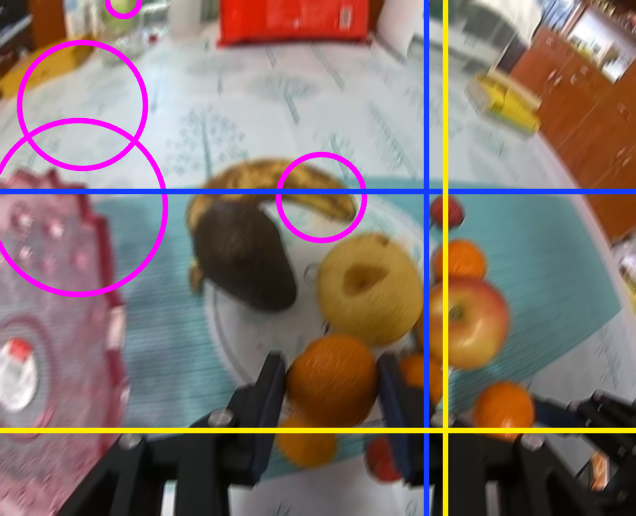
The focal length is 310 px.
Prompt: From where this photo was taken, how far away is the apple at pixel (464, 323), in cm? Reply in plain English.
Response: The scene depth at the apple at pixel (464, 323) is 17.5 cm.

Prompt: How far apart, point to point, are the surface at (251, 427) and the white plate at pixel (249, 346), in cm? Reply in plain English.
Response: As the crow flies, the surface at (251, 427) to the white plate at pixel (249, 346) is 12.1 cm.

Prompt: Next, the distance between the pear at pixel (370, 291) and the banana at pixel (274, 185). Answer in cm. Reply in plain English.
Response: The banana at pixel (274, 185) lies at a distance from the pear at pixel (370, 291) of about 11.7 cm.

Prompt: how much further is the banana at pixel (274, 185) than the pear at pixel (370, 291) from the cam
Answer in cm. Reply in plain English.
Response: The banana at pixel (274, 185) is more remote from the camera than the pear at pixel (370, 291) by 6.2 cm.

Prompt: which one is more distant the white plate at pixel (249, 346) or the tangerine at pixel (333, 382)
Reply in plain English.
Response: In terms of distance to the camera, between the white plate at pixel (249, 346) and the tangerine at pixel (333, 382) the larger belongs to the white plate.

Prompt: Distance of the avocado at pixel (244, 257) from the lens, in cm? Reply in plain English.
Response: The avocado at pixel (244, 257) lies at roughly 17.3 cm from the camera.

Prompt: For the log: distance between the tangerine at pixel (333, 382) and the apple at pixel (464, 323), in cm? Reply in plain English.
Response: The Euclidean distance from the tangerine at pixel (333, 382) to the apple at pixel (464, 323) measures 11.2 cm.

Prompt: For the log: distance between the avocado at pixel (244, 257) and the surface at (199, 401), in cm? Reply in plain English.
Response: Straight-line distance, the avocado at pixel (244, 257) to the surface at (199, 401): 9.5 cm.

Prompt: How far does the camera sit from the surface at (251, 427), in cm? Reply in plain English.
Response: The surface at (251, 427) lies at roughly 7.4 cm from the camera.

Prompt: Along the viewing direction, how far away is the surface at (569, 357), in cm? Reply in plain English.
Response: The distance from the camera to the surface at (569, 357) is 24.6 cm.

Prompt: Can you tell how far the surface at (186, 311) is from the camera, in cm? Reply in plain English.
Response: The picture puts the surface at (186, 311) at a depth of 19.3 cm.

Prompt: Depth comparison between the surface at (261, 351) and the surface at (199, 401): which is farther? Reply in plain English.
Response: Out of the surface at (261, 351) and the surface at (199, 401), the one further from the camera is the surface at (261, 351).

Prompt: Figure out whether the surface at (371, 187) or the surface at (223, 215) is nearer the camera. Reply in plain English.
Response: Of the surface at (223, 215) and the surface at (371, 187), the shallower in depth is the surface at (223, 215).

